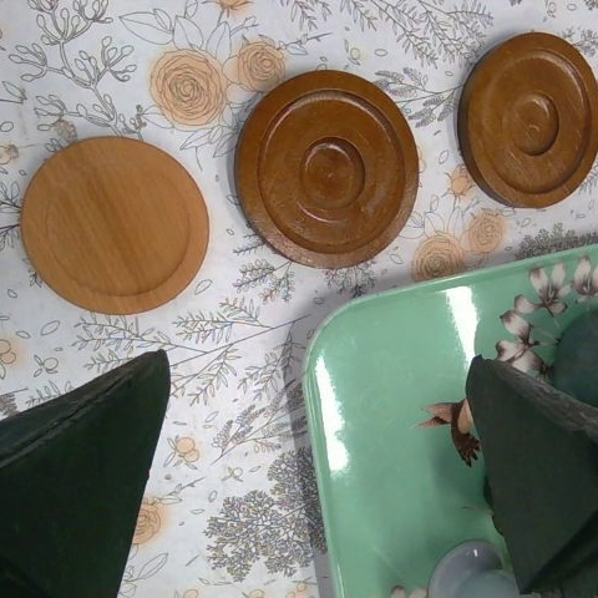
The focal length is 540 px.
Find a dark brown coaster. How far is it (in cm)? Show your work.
Location: (532, 109)
Endpoints: (530, 34), (530, 207)
Size in pixels = 207 - 34 = 173 px
Actual size ≈ 10.7 cm
Distance from the camera = focal length · actual size / size in pixels = 540 · 10.7 / 173 = 33.4 cm
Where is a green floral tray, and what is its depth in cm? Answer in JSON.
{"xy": [396, 345], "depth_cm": 34.2}
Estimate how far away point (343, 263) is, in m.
0.31
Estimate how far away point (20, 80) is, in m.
0.25
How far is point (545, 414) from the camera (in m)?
0.10
